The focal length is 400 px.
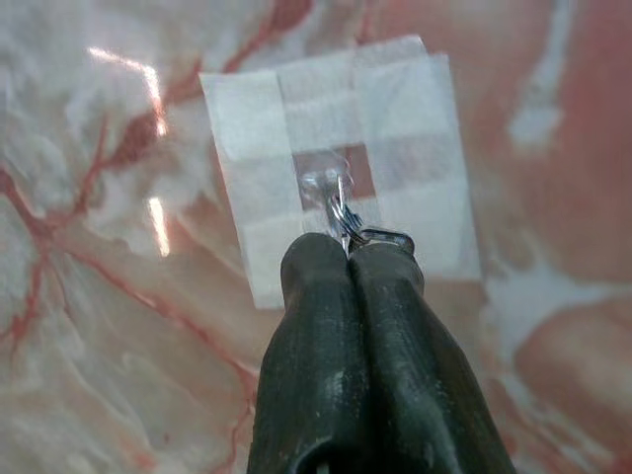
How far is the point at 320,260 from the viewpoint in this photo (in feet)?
0.291

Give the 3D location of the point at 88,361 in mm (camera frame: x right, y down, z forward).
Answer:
(-139, 76, 237)

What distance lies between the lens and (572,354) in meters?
0.153

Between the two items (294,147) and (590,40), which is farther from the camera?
(294,147)

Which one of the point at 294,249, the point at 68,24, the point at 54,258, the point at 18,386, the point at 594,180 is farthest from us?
the point at 18,386

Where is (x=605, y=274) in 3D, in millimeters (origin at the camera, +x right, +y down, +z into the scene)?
(101, 14, 141)

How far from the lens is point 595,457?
6.38 inches

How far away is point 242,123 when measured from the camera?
16.3cm

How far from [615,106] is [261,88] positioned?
0.122 metres

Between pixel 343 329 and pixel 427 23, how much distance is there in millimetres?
117

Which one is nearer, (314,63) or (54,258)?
(314,63)

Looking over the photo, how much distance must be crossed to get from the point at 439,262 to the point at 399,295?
93 millimetres

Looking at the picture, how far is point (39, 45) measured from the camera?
181 millimetres

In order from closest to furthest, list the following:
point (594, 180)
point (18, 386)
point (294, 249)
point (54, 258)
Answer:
point (294, 249) → point (594, 180) → point (54, 258) → point (18, 386)

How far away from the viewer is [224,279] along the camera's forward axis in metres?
0.189

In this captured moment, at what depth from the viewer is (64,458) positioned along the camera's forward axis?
10.84 inches

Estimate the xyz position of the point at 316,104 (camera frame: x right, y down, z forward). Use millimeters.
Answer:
(-2, -50, 152)

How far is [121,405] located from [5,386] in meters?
0.099

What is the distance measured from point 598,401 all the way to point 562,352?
0.082 feet

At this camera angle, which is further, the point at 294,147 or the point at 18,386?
the point at 18,386

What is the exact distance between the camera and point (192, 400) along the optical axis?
0.725ft

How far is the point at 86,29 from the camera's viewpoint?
6.76 inches

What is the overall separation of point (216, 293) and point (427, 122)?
12.2 centimetres
